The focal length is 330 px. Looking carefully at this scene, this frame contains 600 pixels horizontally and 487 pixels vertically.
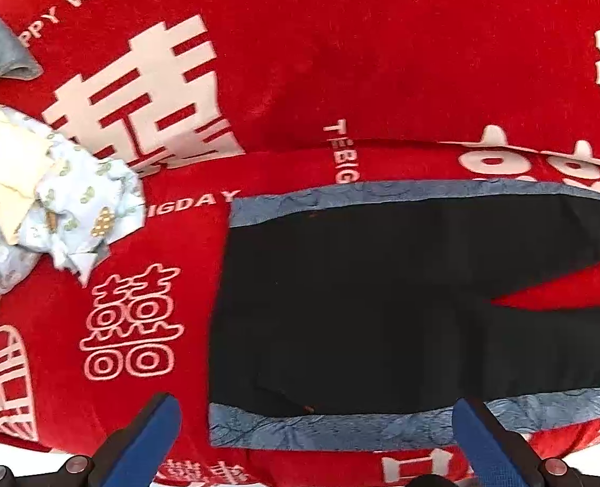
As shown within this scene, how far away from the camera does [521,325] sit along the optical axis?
319mm

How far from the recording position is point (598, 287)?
338 mm

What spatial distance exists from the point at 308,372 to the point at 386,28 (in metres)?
0.484

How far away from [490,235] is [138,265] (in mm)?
547

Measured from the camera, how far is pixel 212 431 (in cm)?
36.3

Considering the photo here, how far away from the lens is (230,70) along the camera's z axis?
479 millimetres

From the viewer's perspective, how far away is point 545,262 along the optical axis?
37.3 centimetres

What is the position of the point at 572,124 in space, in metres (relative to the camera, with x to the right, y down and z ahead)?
(0.484, -0.247, 0.422)

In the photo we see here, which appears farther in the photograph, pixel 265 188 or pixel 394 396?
pixel 265 188

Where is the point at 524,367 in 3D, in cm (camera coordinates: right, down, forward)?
(26.8, 13.7, 30.5)

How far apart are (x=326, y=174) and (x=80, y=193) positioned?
0.426m

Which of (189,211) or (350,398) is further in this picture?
(189,211)

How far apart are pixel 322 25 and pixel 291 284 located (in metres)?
0.380

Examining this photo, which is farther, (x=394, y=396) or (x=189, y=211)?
(x=189, y=211)

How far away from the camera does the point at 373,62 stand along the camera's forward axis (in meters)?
0.438

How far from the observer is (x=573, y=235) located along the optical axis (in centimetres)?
38.2

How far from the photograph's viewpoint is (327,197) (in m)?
0.499

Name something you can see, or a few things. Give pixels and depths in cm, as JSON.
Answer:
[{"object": "red sofa", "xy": [365, 70], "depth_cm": 44.8}]
